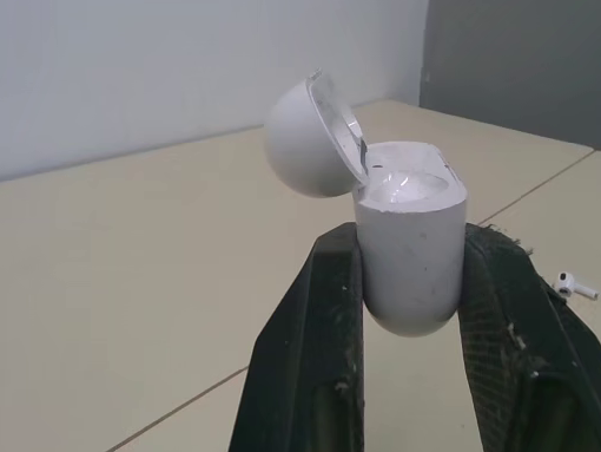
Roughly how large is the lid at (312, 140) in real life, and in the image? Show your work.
Physical span ~ 1.9 cm
Endpoints: (283, 95), (346, 192)
Apparent span = sqrt((346 - 283)**2 + (192 - 95)**2) = 116 px
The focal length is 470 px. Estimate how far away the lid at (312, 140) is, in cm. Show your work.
Depth = focal length * physical span / apparent span = 470 * 1.9 / 116 = 7.7 cm
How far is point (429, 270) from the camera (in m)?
0.079
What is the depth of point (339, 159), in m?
0.077
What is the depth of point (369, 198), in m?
0.079
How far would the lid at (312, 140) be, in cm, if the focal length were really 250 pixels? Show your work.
Depth = focal length * physical span / apparent span = 250 * 1.9 / 116 = 4.1 cm
